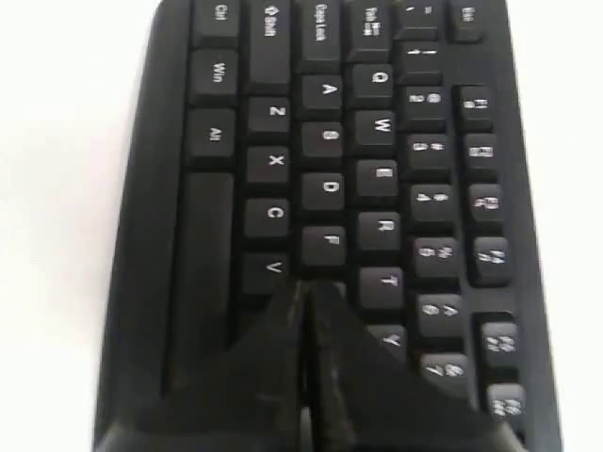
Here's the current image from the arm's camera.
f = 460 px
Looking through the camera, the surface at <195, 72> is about 16.8 centimetres away.
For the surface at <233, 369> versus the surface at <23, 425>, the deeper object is the surface at <23, 425>.
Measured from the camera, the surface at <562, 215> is 18.4 centimetres away.
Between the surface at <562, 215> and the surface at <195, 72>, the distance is 15.0 centimetres.
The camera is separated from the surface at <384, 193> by 16.0 centimetres.
